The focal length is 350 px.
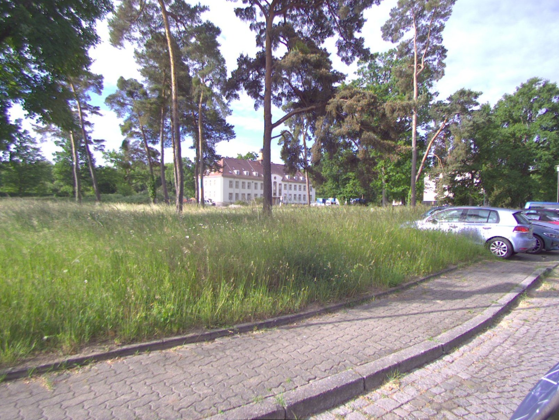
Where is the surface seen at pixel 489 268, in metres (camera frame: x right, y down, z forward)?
(4.63, 1.24, 7.75)

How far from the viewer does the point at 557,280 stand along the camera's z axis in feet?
24.1

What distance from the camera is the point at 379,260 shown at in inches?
256

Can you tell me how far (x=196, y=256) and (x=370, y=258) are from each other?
11.0ft

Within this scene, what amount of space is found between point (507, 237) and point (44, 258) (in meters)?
11.0

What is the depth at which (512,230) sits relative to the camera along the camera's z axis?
992 cm

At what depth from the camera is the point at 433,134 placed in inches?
2280

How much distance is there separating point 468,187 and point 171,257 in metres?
79.9

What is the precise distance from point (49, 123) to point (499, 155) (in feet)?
228

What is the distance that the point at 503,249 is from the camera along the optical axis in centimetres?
1005

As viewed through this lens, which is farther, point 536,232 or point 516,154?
point 516,154

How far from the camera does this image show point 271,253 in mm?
5124

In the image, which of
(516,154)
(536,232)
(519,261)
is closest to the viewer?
(519,261)

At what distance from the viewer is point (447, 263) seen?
24.6ft

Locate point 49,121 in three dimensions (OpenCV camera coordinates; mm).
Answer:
(-9949, -3683, 14771)

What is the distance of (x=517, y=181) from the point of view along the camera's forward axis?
6352cm

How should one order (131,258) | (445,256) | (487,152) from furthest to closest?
(487,152) > (445,256) > (131,258)

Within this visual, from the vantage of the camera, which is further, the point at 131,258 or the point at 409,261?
the point at 409,261

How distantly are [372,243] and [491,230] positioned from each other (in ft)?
19.5

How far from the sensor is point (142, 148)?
55.1 meters

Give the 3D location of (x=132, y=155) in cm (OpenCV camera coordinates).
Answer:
(-2383, -842, 5566)

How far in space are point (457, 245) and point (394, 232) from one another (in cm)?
170
